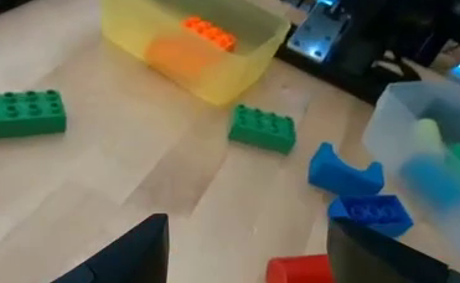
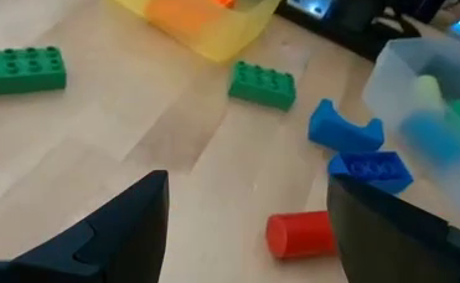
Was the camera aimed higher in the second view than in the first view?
no
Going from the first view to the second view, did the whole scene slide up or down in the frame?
up
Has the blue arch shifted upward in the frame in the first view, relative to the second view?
no
